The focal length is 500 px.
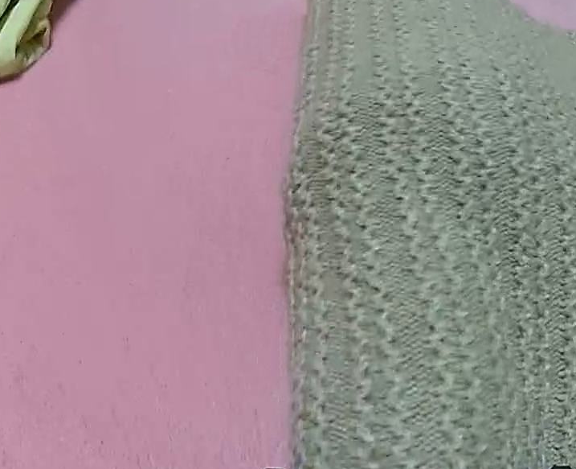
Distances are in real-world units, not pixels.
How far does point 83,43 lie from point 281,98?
0.140 meters

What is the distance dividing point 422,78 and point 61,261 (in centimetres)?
12.6

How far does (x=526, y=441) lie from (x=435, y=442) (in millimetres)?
26

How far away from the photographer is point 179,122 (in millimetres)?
208

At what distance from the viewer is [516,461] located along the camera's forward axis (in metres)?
0.087

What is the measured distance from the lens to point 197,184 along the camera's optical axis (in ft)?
0.592

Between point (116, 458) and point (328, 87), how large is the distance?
0.115 m

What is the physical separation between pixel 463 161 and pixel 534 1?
44.0 cm

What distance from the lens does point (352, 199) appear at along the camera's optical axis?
120mm

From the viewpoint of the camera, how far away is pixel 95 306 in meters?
0.142

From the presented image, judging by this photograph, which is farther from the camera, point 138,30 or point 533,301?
point 138,30

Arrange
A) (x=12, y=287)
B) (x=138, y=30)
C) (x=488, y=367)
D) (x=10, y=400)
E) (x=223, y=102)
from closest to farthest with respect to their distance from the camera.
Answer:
(x=488, y=367) < (x=10, y=400) < (x=12, y=287) < (x=223, y=102) < (x=138, y=30)

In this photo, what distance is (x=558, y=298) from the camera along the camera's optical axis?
0.115 meters

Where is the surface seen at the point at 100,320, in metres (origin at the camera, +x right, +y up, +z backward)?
(-0.057, -0.022, -0.139)

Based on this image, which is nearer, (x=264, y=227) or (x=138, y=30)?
(x=264, y=227)

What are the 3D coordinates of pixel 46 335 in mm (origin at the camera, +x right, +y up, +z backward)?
(-74, -25, -134)

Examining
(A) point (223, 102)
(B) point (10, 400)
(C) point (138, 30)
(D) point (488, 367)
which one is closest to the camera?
(D) point (488, 367)

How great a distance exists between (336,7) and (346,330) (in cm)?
12.6

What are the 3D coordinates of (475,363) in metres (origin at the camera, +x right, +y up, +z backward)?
(0.040, -0.027, -0.097)

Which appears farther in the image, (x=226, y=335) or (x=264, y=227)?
(x=264, y=227)

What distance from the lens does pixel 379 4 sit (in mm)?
170

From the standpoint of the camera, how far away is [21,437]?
11.2cm

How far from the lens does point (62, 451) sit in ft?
0.363
